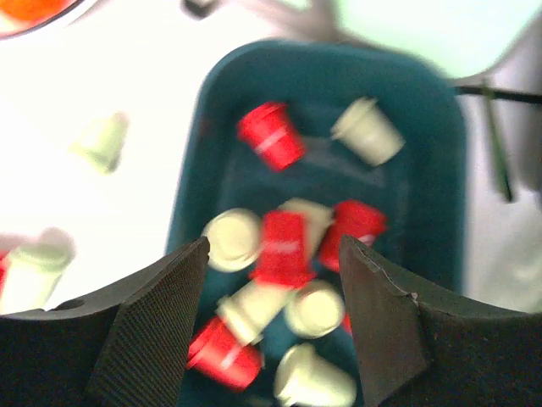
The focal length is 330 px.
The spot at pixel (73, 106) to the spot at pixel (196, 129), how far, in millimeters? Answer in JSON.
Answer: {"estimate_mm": 143}
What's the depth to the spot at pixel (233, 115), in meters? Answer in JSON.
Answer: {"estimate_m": 0.239}
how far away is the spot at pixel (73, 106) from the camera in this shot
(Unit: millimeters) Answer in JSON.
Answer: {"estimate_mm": 264}
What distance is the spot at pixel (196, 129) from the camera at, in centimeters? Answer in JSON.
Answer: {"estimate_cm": 19.0}
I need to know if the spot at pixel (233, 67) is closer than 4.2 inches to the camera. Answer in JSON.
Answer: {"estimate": false}
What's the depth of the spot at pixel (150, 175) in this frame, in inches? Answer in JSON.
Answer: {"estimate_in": 10.0}
